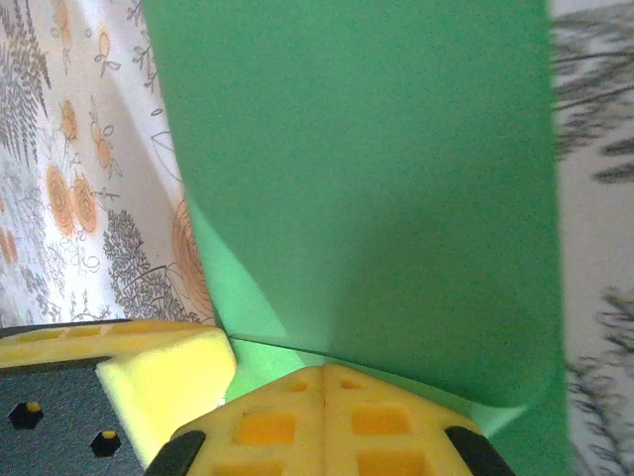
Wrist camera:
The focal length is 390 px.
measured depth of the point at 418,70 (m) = 0.065
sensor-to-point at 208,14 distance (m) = 0.096
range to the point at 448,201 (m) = 0.065
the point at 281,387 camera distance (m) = 0.078
